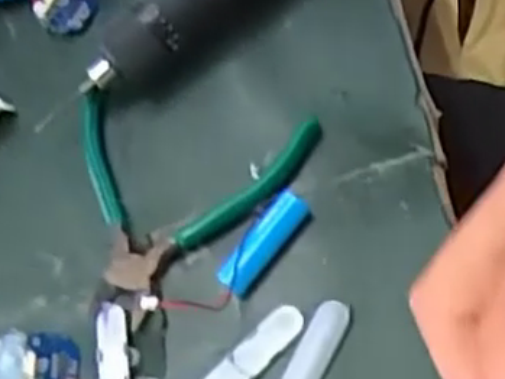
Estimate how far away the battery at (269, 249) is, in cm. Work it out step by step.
Edges: (300, 196), (225, 290)
Real span ~ 5.2 cm
Span in pixels = sqrt((300 - 225)**2 + (290 - 196)**2) = 120 px
Focal length ~ 970 px
Distance = focal length * real span / span in pixels = 970 * 5.2 / 120 = 42.0 cm
